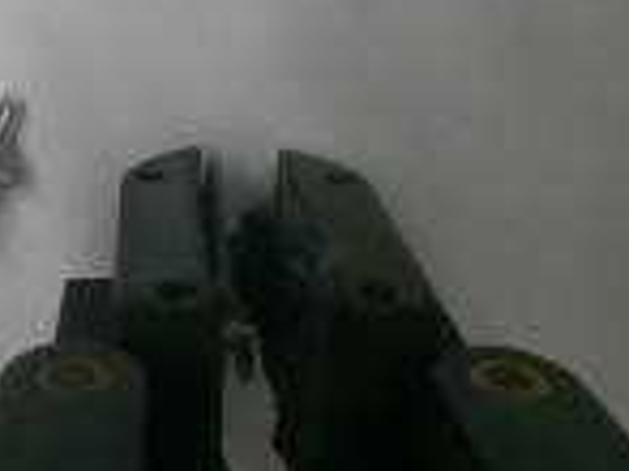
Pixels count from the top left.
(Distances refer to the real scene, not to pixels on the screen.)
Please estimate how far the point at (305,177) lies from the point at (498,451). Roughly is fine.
35 millimetres.
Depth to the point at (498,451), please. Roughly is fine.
67 millimetres.
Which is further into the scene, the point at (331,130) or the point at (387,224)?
The point at (331,130).
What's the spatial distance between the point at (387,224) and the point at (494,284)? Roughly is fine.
39 millimetres.
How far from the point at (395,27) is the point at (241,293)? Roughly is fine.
37 millimetres.
